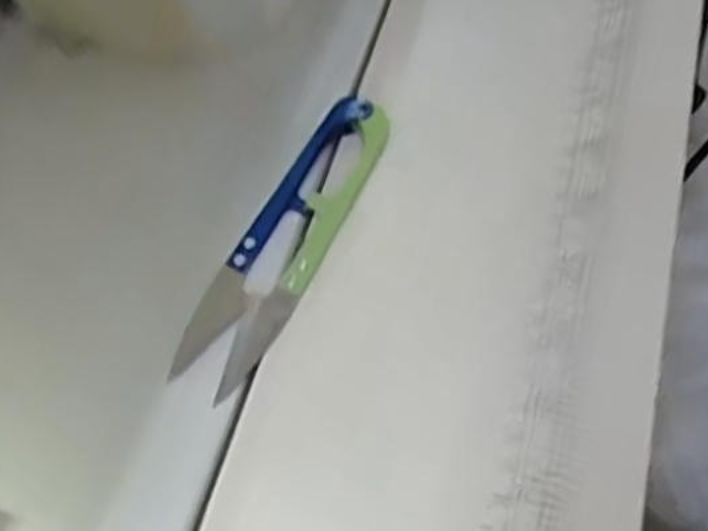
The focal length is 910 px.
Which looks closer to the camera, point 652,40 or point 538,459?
point 538,459

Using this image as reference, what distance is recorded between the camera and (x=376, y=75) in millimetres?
416

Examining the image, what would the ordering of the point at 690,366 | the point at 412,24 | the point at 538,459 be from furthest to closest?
the point at 690,366
the point at 412,24
the point at 538,459

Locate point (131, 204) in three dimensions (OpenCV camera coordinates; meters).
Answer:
(-0.081, -0.022, 0.331)

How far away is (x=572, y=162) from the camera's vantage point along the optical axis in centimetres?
32.3

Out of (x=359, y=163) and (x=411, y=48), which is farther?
(x=411, y=48)

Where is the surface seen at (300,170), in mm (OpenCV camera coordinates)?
(-19, -33, 318)

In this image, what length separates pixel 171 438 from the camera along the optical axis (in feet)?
0.88

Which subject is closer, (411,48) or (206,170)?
(206,170)

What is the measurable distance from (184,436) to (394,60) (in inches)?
8.33

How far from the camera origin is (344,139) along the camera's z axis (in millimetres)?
325

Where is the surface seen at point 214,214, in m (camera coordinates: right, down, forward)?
(-0.052, -0.019, 0.334)

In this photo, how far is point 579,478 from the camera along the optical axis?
0.26 metres

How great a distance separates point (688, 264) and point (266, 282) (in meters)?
0.32

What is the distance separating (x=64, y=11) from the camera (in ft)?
1.11

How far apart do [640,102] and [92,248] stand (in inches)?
8.32

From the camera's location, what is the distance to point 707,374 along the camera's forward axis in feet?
1.53

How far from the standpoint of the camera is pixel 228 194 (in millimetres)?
335

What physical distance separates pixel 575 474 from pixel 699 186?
30.5 cm

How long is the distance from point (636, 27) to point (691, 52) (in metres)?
0.03

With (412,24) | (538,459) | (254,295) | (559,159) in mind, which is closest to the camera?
(538,459)

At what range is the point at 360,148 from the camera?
1.059ft

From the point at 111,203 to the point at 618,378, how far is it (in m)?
0.18
